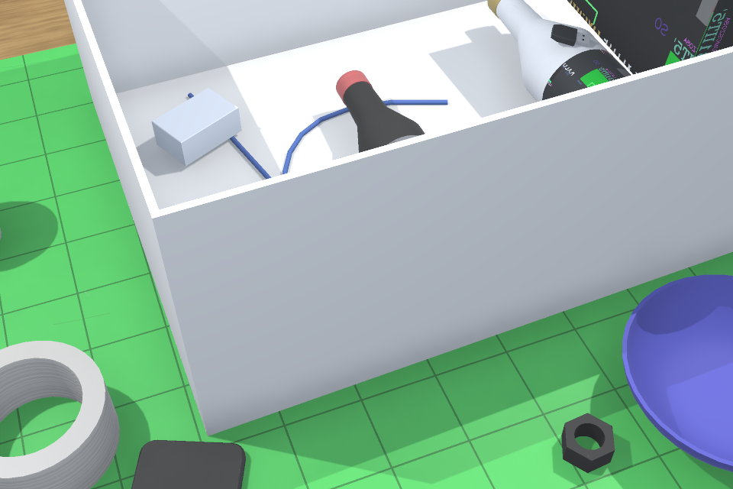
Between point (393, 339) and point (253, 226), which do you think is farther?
point (393, 339)

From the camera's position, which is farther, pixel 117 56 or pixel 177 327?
pixel 117 56

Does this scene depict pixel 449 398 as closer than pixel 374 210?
No

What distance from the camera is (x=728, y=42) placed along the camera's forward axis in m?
0.74

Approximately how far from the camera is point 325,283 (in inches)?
23.29

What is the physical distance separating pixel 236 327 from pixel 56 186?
324 mm

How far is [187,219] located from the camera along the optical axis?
1.663ft

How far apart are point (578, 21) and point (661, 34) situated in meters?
0.23

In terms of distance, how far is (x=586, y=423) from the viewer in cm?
64.5

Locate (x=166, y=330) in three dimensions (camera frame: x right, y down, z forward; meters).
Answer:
(-0.153, 0.066, 0.722)

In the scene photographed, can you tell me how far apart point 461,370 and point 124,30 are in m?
0.44

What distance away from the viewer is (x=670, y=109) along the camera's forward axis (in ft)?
1.99

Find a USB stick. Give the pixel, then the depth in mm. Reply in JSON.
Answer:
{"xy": [569, 36], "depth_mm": 823}

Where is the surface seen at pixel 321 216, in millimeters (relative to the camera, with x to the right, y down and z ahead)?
(-26, -16, 547)

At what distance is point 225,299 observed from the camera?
1.855ft

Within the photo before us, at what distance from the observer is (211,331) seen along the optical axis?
0.58 metres

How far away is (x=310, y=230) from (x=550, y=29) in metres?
0.41

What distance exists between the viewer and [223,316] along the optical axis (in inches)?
22.66
